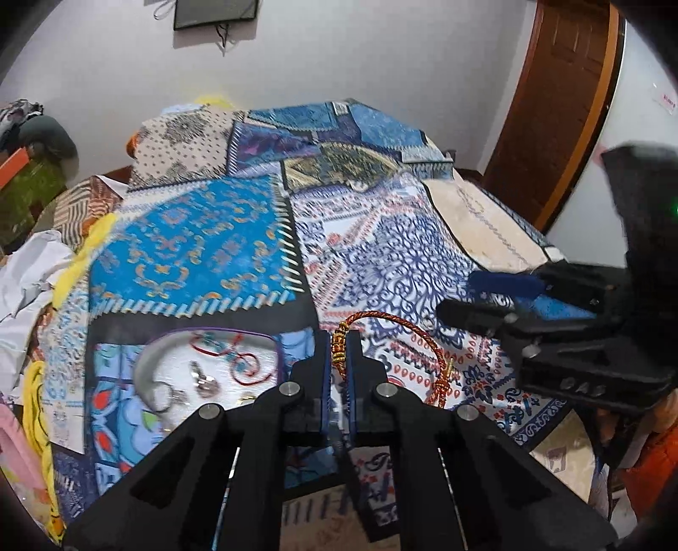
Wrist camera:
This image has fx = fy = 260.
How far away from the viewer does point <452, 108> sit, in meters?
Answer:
Somewhere near 1.455 meters.
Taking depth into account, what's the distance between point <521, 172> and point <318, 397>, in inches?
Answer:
Around 84.6 inches, point to point.
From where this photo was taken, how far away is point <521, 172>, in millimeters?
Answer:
Its depth is about 1512 millimeters.
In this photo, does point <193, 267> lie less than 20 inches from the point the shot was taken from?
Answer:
Yes
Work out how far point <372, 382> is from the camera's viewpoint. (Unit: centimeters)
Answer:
That's 8.5 centimeters.
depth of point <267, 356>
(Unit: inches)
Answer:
It's about 5.9 inches away.
